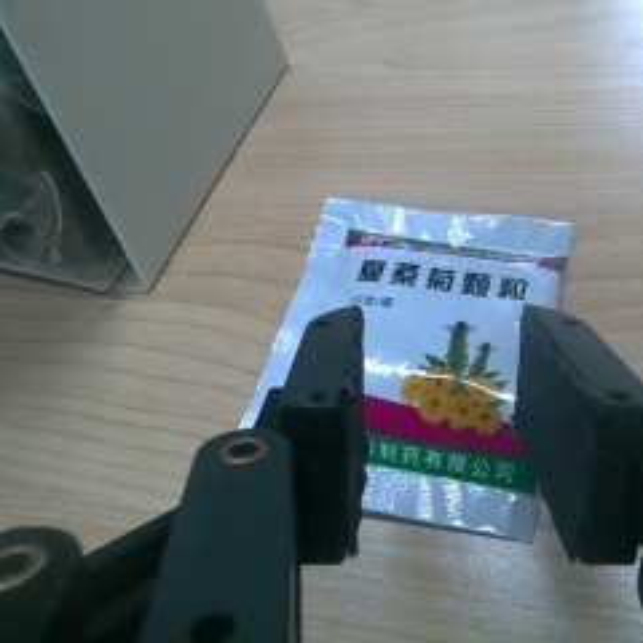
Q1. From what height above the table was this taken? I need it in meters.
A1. 0.123

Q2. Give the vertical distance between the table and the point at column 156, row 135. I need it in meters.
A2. 0.031

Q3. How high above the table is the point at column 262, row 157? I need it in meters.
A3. 0.000

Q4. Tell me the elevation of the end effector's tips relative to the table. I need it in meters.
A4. 0.029

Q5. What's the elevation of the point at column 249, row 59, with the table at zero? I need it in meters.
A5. 0.017

